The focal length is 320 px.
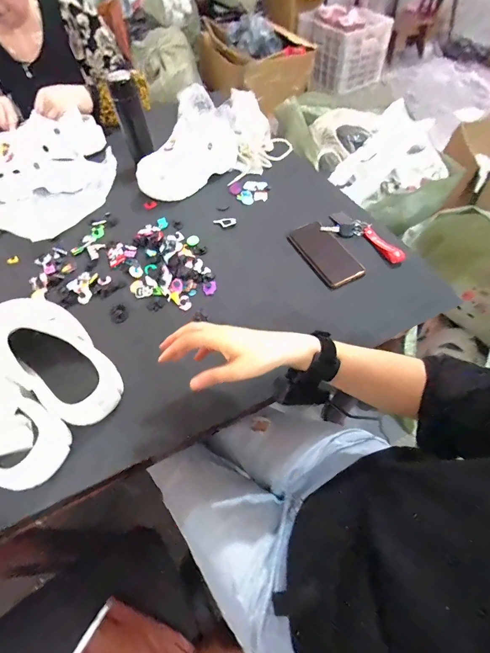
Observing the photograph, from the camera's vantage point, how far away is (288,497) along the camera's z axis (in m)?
0.50

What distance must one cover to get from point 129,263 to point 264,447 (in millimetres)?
441

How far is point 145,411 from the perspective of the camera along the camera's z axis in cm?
47.8

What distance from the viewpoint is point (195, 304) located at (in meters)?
0.56

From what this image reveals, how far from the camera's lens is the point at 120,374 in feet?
1.62

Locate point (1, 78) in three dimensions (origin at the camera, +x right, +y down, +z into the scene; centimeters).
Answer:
(-69.0, -70.4, 90.1)

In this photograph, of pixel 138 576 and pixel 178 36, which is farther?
pixel 178 36

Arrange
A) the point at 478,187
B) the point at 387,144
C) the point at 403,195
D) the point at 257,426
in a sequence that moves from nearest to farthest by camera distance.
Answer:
1. the point at 257,426
2. the point at 403,195
3. the point at 387,144
4. the point at 478,187

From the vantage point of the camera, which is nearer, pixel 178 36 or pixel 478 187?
pixel 478 187

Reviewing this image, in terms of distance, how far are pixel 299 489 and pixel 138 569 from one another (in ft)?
1.24

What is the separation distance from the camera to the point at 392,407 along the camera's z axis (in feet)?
1.36

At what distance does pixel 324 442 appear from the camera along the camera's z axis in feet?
1.85

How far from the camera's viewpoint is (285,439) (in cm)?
60.9

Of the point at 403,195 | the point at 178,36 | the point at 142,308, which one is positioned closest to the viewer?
the point at 142,308

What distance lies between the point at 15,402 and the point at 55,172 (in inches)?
23.75

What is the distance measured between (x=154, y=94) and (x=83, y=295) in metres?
2.21

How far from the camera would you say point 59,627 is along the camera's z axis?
698mm

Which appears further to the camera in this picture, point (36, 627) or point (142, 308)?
point (36, 627)

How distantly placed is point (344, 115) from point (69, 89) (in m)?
0.71

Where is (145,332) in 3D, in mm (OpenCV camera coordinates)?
(-170, 10, 541)

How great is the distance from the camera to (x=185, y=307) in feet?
1.82

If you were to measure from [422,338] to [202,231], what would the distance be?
675 mm

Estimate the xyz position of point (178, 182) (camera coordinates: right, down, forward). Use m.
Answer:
(-0.149, -0.322, 0.711)
